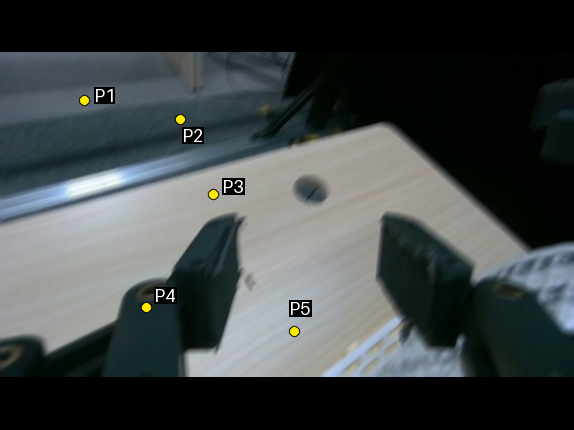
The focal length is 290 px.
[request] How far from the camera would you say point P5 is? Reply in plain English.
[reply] Depth: 288 millimetres.
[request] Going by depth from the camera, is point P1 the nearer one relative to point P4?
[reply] No.
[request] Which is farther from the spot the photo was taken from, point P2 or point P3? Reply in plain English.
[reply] Point P2.
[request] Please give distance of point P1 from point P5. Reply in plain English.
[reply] Roughly 1498 millimetres in a straight line.
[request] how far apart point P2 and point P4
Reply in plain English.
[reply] Roughly 1469 millimetres.
